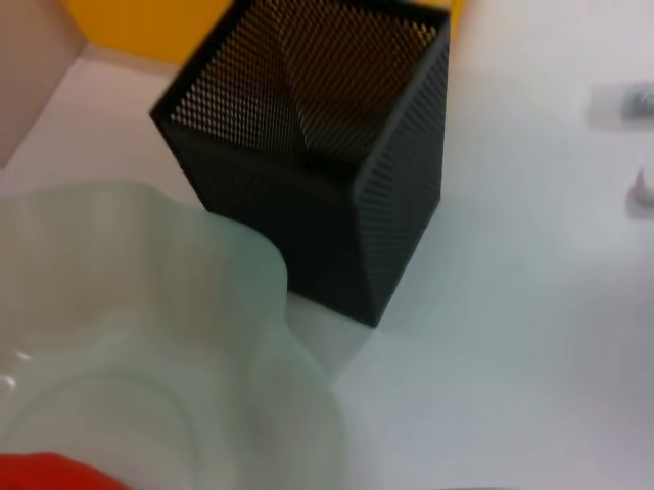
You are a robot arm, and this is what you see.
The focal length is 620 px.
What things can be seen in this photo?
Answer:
A black mesh holder, a pale green wavy-edged bowl, a red object, something yellow and a white surface.
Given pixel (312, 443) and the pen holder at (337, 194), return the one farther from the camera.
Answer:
pixel (312, 443)
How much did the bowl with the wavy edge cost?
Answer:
I can't tell the bowl's price from the photo.
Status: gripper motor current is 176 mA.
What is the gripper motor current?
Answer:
176 mA
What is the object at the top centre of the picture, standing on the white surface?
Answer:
It is a black mesh pen holder.
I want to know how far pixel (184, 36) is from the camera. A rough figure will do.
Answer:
13 inches
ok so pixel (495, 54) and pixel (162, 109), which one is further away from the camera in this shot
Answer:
pixel (495, 54)
